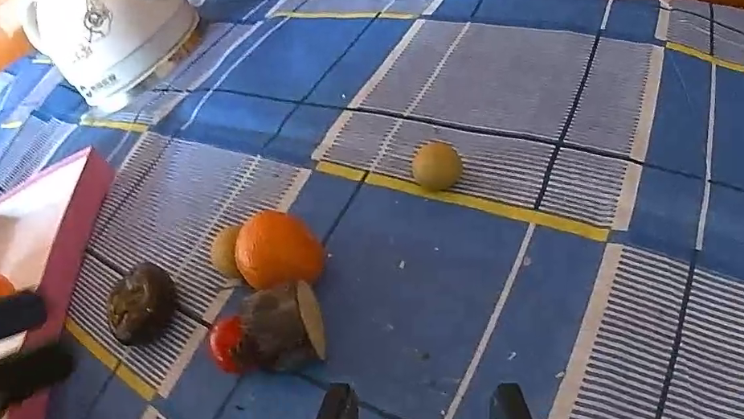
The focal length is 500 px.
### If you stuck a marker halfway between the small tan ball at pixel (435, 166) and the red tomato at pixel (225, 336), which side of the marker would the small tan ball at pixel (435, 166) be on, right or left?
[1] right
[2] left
1

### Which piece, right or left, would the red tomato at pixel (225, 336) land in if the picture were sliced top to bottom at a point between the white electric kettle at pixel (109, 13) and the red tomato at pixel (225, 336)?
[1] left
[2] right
2

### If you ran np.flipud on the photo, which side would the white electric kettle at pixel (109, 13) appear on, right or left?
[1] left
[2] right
1

